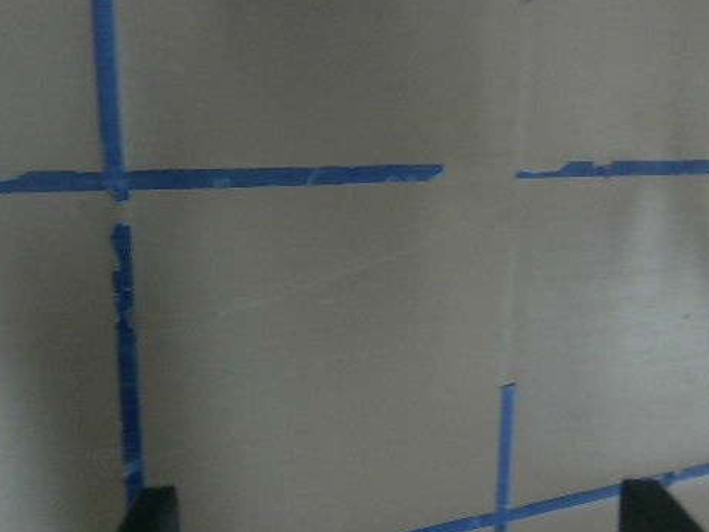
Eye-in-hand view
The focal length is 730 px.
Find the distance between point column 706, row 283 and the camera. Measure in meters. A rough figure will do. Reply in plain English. The range from the camera to point column 706, row 283 is 0.54 m.
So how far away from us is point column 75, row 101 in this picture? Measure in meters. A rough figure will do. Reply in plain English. The camera is separated from point column 75, row 101 by 0.35 m.
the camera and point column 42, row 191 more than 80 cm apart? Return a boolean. False
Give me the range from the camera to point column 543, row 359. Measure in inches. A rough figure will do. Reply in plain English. Seen from the camera, point column 543, row 359 lies at a depth of 20 in.
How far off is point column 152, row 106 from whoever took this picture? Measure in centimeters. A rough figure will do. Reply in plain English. From the lens, point column 152, row 106 is about 36 cm away.
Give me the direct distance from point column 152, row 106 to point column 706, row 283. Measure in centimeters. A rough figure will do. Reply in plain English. Point column 706, row 283 lies at a distance from point column 152, row 106 of about 41 cm.
